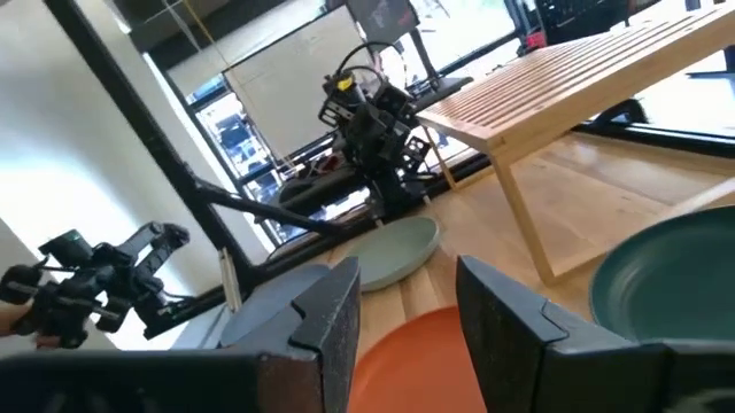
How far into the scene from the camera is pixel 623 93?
32.0cm

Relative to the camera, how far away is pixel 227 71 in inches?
118.50

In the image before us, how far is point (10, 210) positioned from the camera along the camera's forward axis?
167.8cm

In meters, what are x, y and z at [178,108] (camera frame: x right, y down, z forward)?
(-1.675, -0.850, 3.164)

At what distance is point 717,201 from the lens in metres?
0.356

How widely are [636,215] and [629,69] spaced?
17.2 cm

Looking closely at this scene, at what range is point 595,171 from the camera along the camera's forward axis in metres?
0.540

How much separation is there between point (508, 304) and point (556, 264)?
1.217ft

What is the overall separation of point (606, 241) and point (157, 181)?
2964 mm

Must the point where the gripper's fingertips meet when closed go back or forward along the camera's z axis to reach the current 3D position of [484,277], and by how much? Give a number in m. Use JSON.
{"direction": "back", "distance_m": 0.021}

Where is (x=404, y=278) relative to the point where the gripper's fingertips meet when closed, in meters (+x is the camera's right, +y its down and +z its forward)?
(0.032, 0.081, 0.420)

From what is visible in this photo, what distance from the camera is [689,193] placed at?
39.5 centimetres

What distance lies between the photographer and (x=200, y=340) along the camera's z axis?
2.250ft

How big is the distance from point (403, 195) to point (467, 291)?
0.672 m

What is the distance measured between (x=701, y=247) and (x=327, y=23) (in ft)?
10.112

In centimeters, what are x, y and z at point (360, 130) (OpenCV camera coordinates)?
(-2.1, -11.6, 55.6)

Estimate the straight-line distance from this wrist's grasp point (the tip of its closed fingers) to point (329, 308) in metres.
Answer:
0.042

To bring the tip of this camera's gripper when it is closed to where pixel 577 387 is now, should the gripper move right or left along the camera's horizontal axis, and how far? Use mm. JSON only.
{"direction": "right", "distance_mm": 19}

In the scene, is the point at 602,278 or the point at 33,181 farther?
the point at 33,181

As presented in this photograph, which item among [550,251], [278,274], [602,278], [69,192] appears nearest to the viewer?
[602,278]

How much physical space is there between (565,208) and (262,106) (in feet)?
9.820

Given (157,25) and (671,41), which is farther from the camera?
(157,25)

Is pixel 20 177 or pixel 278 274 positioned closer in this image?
pixel 278 274

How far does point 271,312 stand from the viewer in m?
0.637

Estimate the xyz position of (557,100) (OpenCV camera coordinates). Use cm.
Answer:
(16.0, -9.4, 32.4)

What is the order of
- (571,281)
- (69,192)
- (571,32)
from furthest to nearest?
(571,32) → (69,192) → (571,281)

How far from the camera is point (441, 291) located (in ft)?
1.502
